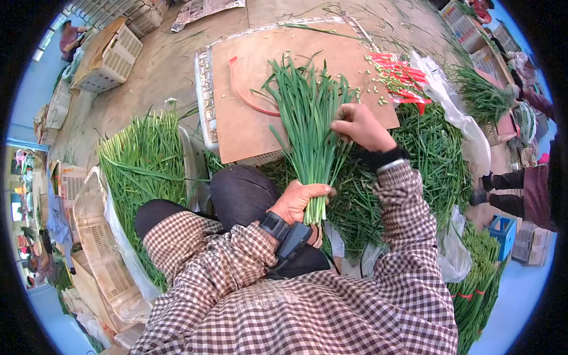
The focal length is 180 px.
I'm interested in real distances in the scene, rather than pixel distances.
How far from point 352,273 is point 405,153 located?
56.2cm

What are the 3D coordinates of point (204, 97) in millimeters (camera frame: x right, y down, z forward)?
(-218, -221, 434)

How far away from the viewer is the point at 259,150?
41.0 centimetres

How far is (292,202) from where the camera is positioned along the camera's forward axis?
324 millimetres

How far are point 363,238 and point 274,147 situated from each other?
0.539 m

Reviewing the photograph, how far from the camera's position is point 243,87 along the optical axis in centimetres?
41.7

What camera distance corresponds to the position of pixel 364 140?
0.284 meters

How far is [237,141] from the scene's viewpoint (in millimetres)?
417

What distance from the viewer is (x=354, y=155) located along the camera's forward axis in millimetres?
612

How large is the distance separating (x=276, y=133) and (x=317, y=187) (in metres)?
0.157

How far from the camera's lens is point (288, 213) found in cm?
32.4

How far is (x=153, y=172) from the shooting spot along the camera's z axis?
1.460ft

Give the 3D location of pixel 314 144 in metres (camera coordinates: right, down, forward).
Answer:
(0.061, -0.067, 0.361)

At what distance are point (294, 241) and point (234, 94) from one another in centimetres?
36.6

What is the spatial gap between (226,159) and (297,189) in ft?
0.612

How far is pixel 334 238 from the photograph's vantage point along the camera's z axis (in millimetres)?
712

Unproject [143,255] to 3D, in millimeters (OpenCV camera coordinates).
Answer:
(-469, 257, 435)
